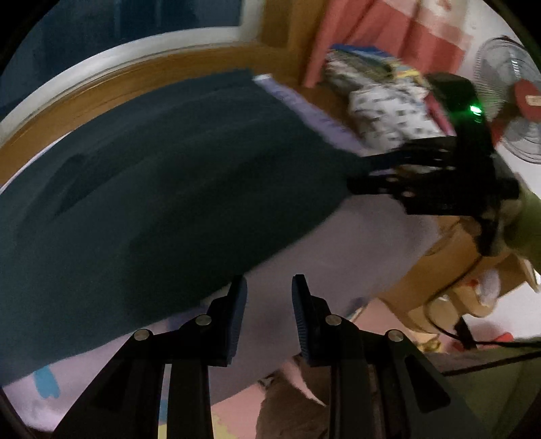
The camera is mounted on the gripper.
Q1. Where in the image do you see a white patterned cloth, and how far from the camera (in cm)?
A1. column 388, row 114, 23cm

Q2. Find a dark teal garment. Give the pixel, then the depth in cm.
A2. column 168, row 186, 16cm

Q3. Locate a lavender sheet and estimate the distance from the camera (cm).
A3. column 372, row 243, 17cm

